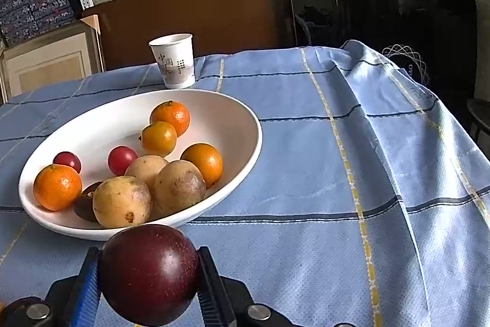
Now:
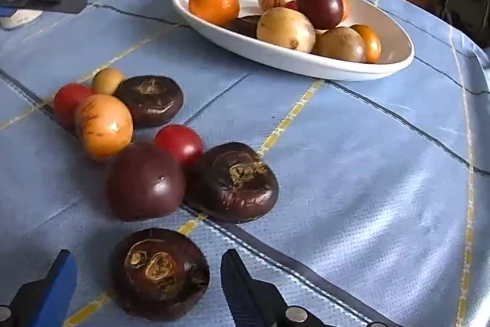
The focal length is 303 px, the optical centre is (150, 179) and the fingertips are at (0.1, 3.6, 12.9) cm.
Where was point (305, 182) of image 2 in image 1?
out of view
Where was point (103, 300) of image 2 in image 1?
out of view
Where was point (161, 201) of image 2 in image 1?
out of view
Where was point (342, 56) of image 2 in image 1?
[179, 206]
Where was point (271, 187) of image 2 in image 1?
out of view
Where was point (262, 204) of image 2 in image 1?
out of view
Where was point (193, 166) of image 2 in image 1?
out of view
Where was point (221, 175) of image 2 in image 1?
out of view
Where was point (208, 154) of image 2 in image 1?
out of view
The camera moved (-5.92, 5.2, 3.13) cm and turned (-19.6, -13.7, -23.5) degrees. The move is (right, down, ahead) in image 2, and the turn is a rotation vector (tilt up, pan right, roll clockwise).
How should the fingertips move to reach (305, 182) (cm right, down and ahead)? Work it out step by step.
Match in image 1: out of view, so can't triangulate
Depth by eye ≈ 15.5 cm
Right of the camera ≈ 8.8 cm
Down from the camera ≈ 0.2 cm
From the fingertips = (right, down, depth) − fingertips = (8.8, 0.2, 15.5) − (0.1, 3.6, 12.9) = (8.7, -3.4, 2.6) cm
Would closing now pinch that exact spot? no
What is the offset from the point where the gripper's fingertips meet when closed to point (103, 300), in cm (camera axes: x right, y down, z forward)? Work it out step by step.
Match in image 1: out of view, so can't triangulate
Depth by eye ≈ 12.6 cm
Right of the camera ≈ -2.1 cm
Down from the camera ≈ 5.4 cm
From the fingertips = (right, down, depth) − fingertips = (-2.1, 5.4, 12.6) − (0.1, 3.6, 12.9) = (-2.2, 1.8, -0.3) cm
Would closing now pinch that exact spot? maybe
